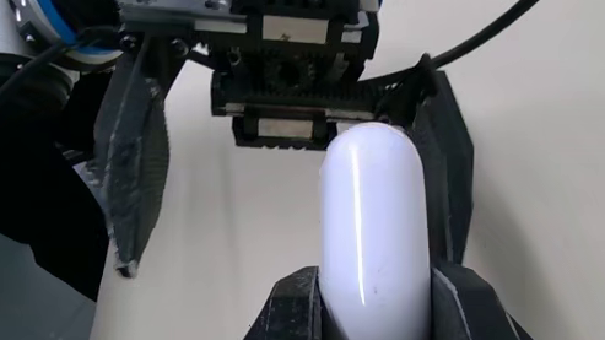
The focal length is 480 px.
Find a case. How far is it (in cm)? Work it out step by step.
Position in the image: (373, 241)
Opposite edges: (322, 254), (428, 254)
Size in the image = 428 − 322 = 106 px
Actual size ≈ 2.0 cm
Distance from the camera = focal length × actual size ÷ size in the image = 480 × 2.0 ÷ 106 = 9.1 cm
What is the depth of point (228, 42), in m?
0.14
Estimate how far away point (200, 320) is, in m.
0.26
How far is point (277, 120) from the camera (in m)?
0.17
